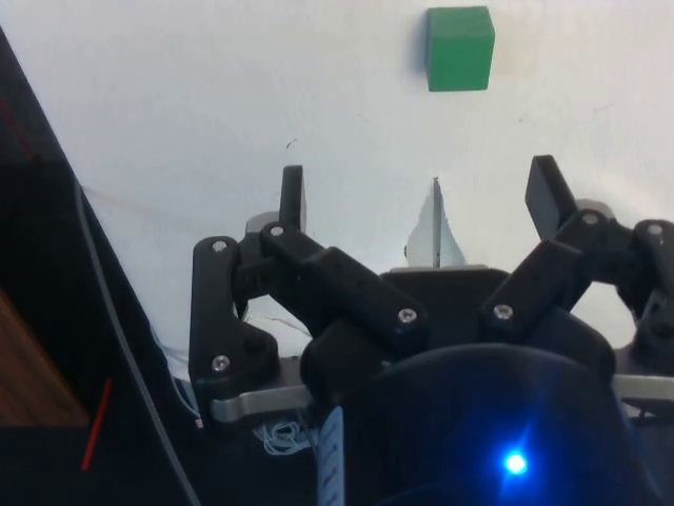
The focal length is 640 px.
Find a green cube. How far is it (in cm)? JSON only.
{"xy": [459, 47], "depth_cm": 51.0}
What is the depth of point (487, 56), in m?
0.515
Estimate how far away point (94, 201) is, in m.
0.710
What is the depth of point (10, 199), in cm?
153.7
